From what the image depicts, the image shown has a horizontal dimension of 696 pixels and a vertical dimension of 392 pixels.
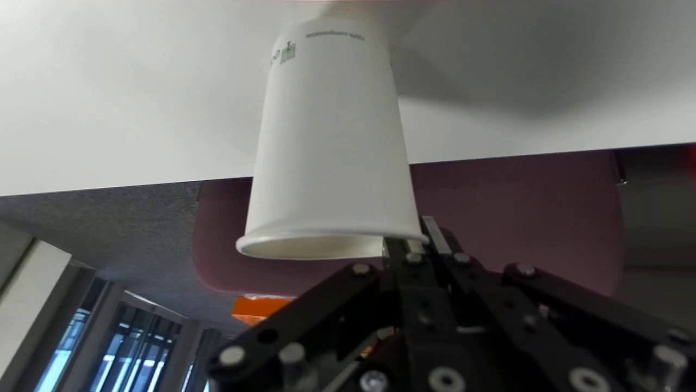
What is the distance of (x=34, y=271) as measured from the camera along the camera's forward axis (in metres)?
2.903

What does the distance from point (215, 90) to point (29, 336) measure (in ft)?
13.374

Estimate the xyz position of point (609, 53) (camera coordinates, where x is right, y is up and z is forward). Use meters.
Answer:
(0.117, 0.062, 0.163)

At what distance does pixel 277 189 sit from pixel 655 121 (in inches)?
7.69

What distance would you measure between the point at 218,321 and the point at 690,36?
5215mm

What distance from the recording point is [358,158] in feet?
0.445

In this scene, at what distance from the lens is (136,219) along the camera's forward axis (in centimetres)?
238.1

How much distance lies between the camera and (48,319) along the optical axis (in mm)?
3255

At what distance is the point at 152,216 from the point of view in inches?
91.01

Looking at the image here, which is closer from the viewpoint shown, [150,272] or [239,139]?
[239,139]

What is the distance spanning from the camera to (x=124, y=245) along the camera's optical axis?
2.823m

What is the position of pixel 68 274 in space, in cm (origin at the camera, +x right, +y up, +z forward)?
(-255.3, -73.9, 347.6)

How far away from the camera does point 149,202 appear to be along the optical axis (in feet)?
7.010

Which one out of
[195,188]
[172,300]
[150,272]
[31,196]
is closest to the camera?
[195,188]

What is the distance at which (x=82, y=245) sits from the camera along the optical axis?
2.971 metres

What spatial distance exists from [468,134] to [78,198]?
2.607 m

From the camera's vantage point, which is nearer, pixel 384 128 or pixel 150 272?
pixel 384 128

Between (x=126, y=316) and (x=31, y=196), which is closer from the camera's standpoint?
(x=31, y=196)

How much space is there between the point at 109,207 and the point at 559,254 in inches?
99.86

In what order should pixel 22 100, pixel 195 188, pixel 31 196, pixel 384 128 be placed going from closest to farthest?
pixel 384 128 < pixel 22 100 < pixel 195 188 < pixel 31 196

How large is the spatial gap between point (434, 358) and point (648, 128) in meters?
0.198

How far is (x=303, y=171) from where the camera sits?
134 millimetres

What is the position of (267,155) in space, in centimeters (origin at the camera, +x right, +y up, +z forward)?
(-2.9, 1.6, 14.7)
